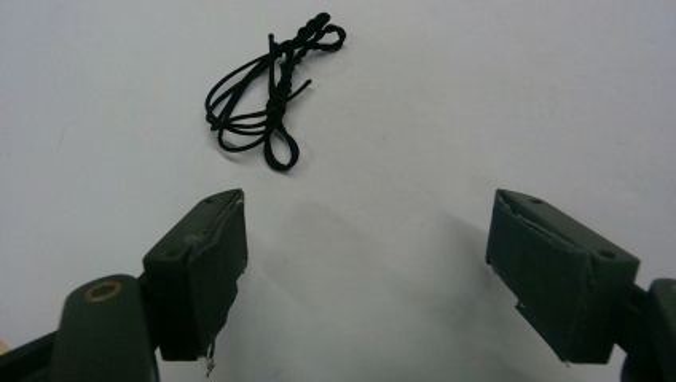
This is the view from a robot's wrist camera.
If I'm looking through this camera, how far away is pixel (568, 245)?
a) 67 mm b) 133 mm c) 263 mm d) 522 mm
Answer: a)
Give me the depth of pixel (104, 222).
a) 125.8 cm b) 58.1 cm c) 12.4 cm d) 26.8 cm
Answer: c)
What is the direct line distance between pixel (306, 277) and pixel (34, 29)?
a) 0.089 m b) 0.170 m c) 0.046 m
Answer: b)
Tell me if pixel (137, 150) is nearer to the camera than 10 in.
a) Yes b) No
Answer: a)
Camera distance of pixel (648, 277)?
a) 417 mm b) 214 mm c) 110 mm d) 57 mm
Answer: c)
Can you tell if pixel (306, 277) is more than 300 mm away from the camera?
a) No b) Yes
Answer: a)
